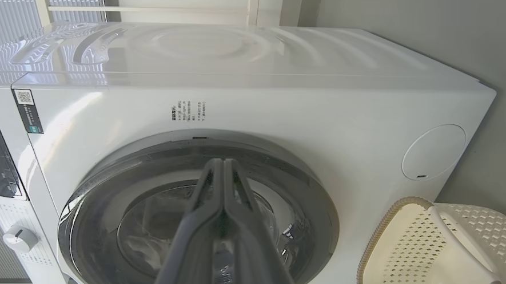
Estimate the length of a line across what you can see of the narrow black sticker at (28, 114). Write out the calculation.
Actual size ≈ 6.4 cm
Opposite edges: (21, 89), (34, 133)
Size in pixels = sqrt((34 - 21)^2 + (133 - 89)^2) = 46 px
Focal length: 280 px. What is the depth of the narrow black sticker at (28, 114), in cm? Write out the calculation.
Distance from the camera = focal length * actual size / size in pixels = 280 * 6.4 / 46 = 39.0 cm
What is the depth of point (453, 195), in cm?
46.9
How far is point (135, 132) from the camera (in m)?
0.390
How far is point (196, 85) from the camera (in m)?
0.363
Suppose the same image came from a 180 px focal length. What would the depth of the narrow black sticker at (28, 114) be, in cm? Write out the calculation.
Distance from the camera = focal length * actual size / size in pixels = 180 * 6.4 / 46 = 25.0 cm
